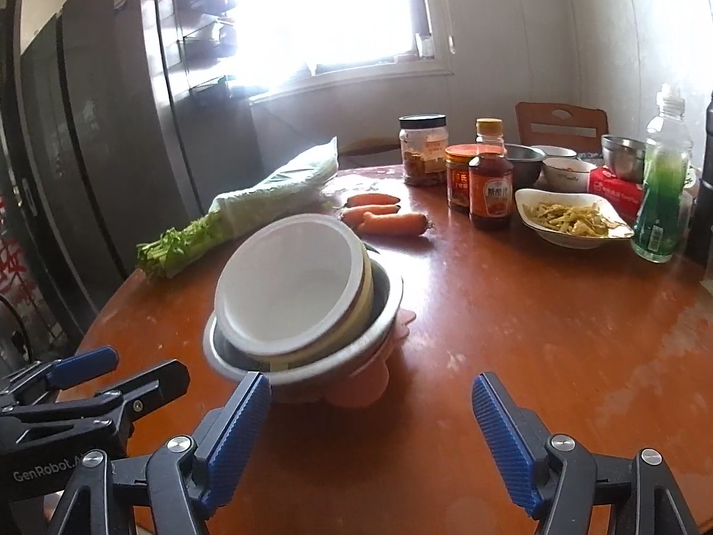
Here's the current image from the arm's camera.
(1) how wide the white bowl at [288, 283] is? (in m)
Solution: Approximately 0.11 meters.
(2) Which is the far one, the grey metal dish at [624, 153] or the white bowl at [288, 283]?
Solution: The grey metal dish, I'd say.
